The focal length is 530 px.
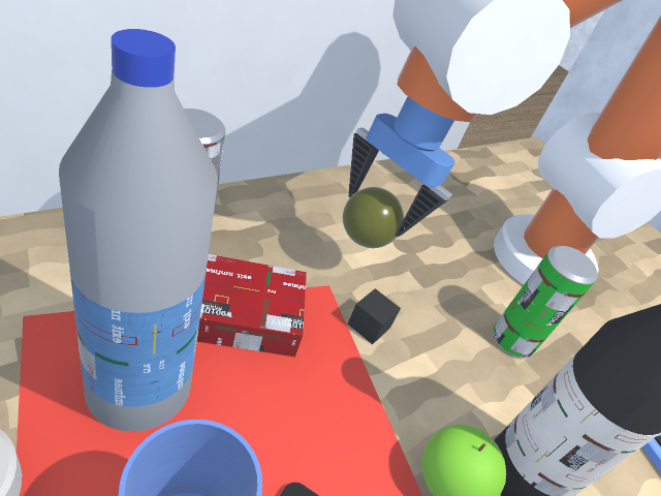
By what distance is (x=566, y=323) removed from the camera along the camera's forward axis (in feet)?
2.18

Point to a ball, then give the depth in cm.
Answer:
[373, 217], 54.0 cm

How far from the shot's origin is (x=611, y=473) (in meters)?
0.52

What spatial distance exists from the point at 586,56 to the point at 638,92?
0.45 m

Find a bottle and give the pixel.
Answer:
[137, 238]

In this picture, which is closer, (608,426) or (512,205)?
(608,426)

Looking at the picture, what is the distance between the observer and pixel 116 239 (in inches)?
11.36

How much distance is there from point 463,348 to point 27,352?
1.425ft

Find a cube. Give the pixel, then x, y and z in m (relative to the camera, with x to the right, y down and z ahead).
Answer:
(373, 315), at (0.044, 0.070, 0.544)

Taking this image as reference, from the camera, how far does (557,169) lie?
64.3cm

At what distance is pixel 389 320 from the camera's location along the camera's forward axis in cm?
55.7

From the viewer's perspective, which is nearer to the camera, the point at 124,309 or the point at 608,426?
the point at 124,309

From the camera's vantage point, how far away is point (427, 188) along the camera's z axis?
51.4 cm

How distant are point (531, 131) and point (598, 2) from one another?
7.474ft

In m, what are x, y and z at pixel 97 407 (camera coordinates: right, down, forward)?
(-0.185, 0.127, 0.419)

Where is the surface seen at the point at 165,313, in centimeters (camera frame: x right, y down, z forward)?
(-10.7, 4.3, 34.3)

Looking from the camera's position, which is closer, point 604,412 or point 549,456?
point 604,412

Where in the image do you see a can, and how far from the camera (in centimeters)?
[544, 301], 54.1 centimeters

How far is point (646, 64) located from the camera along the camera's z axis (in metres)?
0.54

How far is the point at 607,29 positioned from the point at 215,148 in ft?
2.41

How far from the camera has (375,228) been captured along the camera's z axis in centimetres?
54.3
